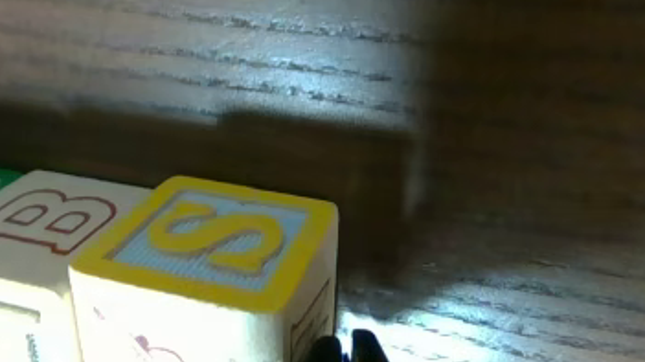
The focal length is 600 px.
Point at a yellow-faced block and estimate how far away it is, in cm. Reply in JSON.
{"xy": [206, 276], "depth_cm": 7.8}
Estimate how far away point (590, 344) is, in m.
0.095
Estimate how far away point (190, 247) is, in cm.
8.3
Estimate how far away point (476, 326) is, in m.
0.099
